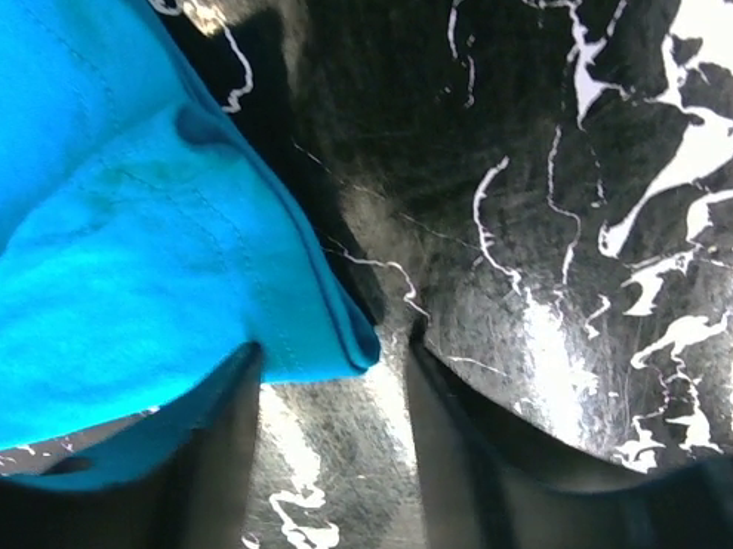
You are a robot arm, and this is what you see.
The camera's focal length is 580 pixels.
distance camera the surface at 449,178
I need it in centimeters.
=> 11.8 centimeters.
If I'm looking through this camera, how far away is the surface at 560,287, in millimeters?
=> 133 millimeters.
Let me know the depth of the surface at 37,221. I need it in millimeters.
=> 122 millimeters.
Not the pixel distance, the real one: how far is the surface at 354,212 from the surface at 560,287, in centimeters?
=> 5.0 centimeters.
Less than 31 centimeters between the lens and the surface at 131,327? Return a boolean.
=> True
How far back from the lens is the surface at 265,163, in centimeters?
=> 11.8 centimeters.
